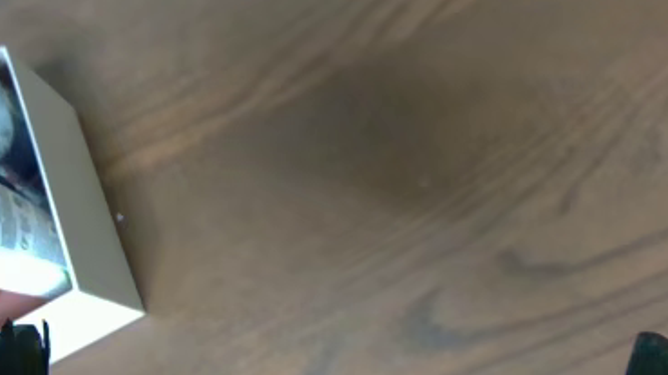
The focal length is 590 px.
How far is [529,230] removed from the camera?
39.7 cm

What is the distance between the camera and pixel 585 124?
1.367 ft

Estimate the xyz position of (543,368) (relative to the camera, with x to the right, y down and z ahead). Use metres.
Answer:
(0.130, 0.112, 0.367)

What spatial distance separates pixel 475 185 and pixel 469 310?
0.086 meters

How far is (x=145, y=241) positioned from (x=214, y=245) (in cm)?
5.3

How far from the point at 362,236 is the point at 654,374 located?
1.059 ft

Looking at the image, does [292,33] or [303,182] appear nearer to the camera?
[303,182]

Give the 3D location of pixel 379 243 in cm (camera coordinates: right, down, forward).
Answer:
(3.1, 3.8, 40.8)

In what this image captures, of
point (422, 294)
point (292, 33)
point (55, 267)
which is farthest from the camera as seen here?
point (292, 33)

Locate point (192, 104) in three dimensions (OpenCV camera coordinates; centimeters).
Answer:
(-11.3, -6.7, 46.6)

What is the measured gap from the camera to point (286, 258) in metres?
0.413

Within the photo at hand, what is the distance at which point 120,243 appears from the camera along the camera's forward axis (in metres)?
0.428

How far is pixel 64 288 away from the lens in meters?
0.372

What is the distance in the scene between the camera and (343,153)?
0.435 meters

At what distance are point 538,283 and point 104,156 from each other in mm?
334

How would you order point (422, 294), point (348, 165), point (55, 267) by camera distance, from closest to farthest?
point (55, 267) → point (422, 294) → point (348, 165)

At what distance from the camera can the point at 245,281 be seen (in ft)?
1.349

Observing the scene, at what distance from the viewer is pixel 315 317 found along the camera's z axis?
39.6 cm

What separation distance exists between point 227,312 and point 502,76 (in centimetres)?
26.3

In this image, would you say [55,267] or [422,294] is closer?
[55,267]

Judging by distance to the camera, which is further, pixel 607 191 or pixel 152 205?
pixel 152 205

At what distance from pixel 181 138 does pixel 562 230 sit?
0.938 feet

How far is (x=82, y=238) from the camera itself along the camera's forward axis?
0.365 m
